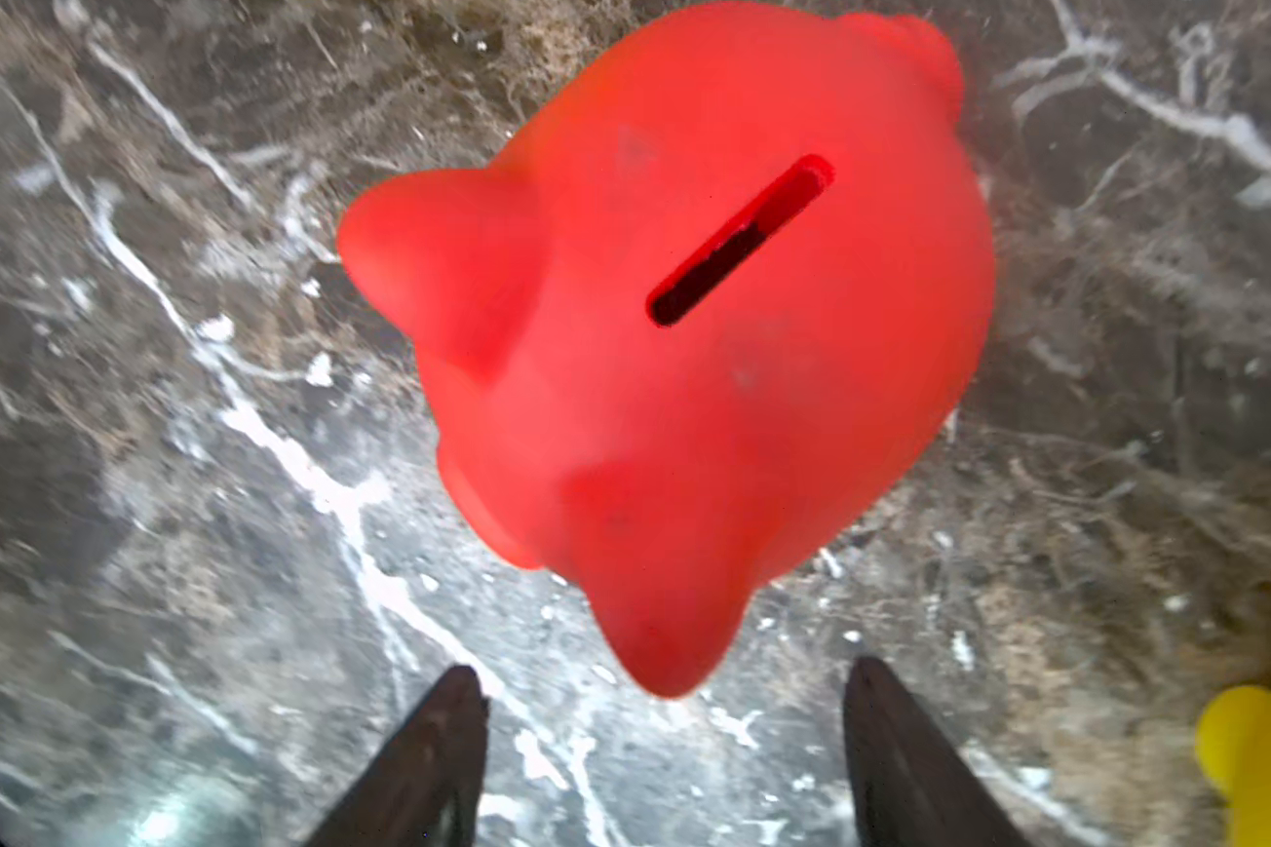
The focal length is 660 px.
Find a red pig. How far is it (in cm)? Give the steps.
Pixel: (691, 334)
Edges: (582, 73), (850, 524)
Apparent size = sqrt((850 - 582)^2 + (524 - 73)^2) = 525 px
Physical size: about 7.8 cm
Depth = focal length * physical size / apparent size = 660 * 7.8 / 525 = 9.8 cm
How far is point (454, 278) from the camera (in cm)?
8.5
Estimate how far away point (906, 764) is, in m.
0.073
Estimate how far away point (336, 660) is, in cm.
20.9
